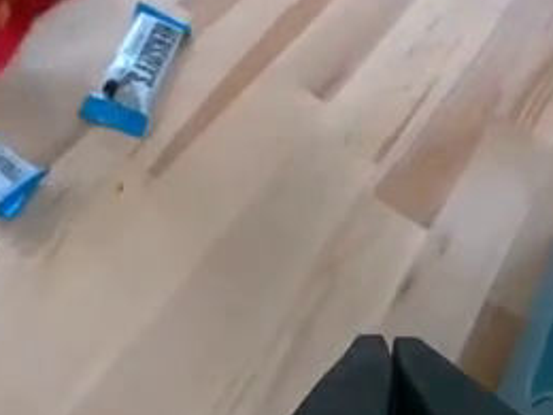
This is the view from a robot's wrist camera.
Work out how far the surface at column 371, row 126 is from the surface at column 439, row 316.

Roughly 12.7 cm

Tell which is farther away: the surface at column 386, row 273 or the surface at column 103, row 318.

The surface at column 386, row 273

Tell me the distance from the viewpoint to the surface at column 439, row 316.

Roughly 35.1 cm

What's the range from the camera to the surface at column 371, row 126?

Roughly 41.8 cm

